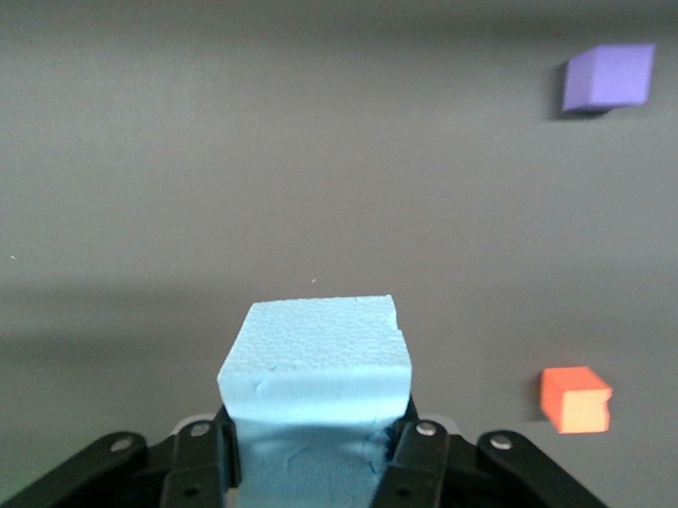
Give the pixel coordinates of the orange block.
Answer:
575,398
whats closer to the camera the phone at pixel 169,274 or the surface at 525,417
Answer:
not in the image
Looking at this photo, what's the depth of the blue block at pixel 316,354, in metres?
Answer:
0.140
